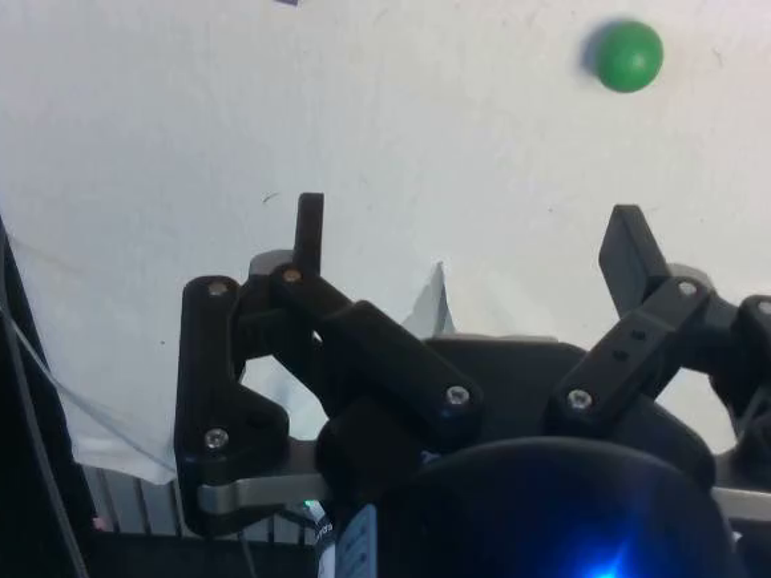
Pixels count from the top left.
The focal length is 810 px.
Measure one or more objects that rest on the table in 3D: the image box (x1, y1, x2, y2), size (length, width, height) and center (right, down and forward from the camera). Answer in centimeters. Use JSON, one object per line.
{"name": "green ball", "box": [596, 21, 663, 93], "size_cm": [3.8, 3.5, 3.7], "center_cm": [15.3, -15.3, 54.1]}

